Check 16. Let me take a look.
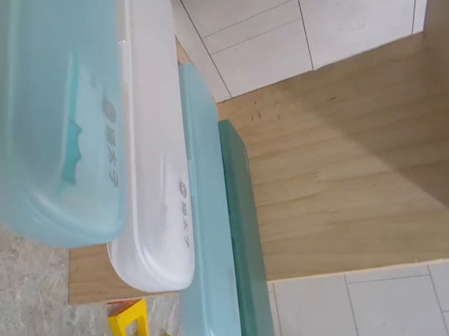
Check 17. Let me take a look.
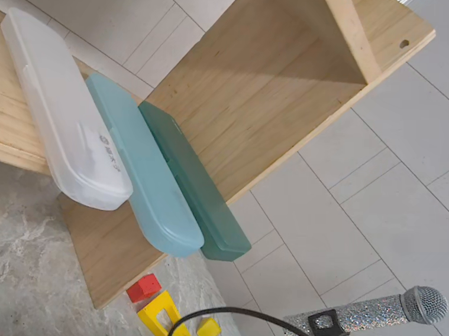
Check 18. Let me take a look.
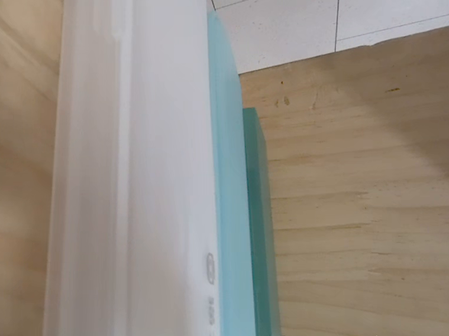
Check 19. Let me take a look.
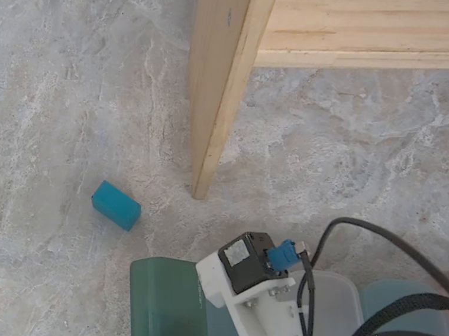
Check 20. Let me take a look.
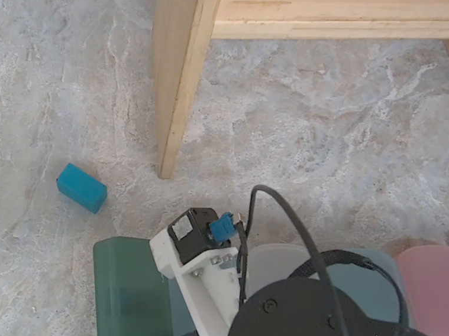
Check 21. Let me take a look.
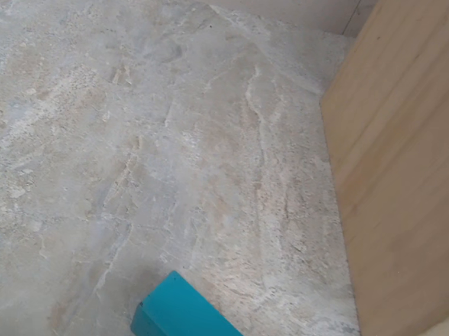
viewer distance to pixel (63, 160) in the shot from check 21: 8.9 inches
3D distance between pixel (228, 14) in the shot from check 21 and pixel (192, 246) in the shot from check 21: 10.2 inches
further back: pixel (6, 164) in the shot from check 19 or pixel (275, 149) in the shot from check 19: pixel (275, 149) in the shot from check 19
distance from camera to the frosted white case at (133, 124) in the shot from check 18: 3.3 inches
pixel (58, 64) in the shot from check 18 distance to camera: 3.4 inches
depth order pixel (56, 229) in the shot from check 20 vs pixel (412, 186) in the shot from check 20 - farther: pixel (412, 186) in the shot from check 20
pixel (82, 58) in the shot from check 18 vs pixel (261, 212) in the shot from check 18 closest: pixel (82, 58) in the shot from check 18
